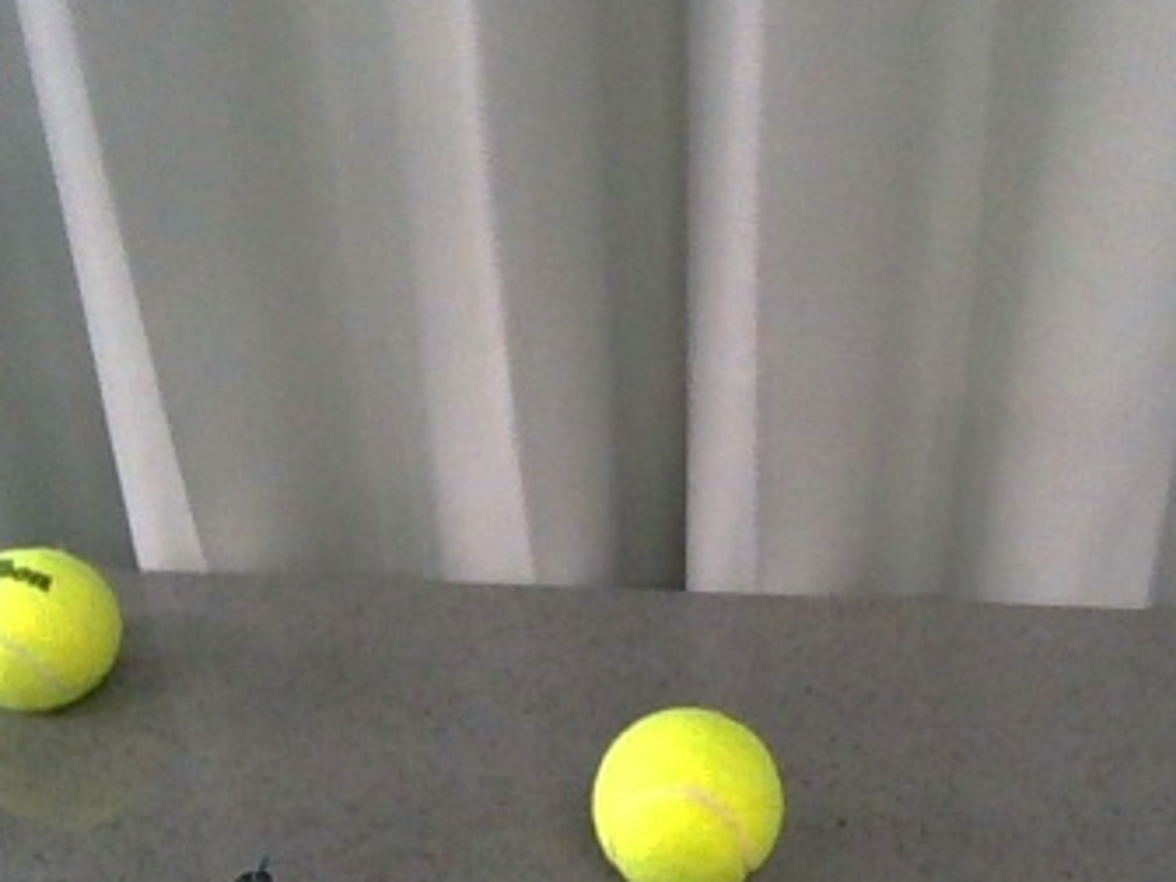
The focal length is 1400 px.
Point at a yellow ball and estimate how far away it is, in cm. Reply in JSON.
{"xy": [26, 624], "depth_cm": 56.4}
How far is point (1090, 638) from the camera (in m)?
0.683
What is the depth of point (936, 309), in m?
0.661
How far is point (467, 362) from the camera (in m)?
0.652
